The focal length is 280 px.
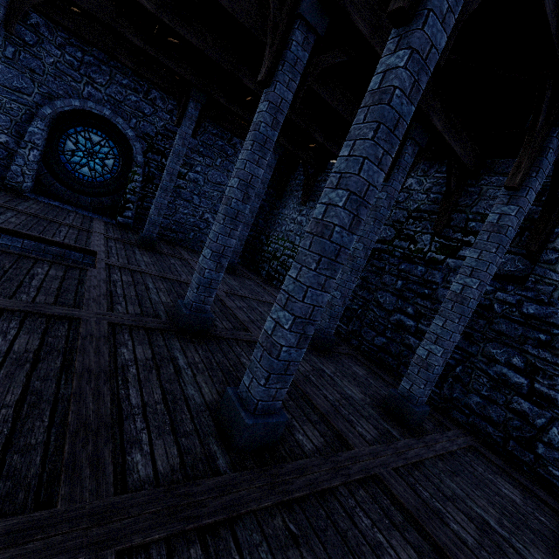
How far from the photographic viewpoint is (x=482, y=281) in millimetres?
4410

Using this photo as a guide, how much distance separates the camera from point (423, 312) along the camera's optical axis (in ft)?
23.1

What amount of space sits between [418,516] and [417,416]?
204cm

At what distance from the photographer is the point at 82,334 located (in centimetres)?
348

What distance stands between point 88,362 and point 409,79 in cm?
416

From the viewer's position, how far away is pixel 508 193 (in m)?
4.36

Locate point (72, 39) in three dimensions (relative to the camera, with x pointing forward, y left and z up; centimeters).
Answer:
(911, 673, 781)

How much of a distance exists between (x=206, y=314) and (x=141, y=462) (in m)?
2.76

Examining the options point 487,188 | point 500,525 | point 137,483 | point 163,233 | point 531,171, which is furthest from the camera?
point 163,233

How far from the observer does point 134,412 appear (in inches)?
106

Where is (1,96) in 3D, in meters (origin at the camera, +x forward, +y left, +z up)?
(8.73, 8.69, 5.72)

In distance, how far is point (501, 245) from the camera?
432cm

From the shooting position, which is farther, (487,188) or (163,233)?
(163,233)

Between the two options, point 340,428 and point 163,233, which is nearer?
point 340,428

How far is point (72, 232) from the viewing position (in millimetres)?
7816

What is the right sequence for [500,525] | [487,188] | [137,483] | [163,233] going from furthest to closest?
[163,233], [487,188], [500,525], [137,483]

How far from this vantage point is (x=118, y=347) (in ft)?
11.8

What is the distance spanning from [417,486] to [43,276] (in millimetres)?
6222

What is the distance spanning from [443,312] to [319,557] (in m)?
3.87

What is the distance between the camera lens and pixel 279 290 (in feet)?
40.0

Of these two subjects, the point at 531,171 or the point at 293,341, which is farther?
the point at 531,171

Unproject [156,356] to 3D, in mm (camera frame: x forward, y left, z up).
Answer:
(3732, 1639, -1032)

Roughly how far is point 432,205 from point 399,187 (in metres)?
2.40
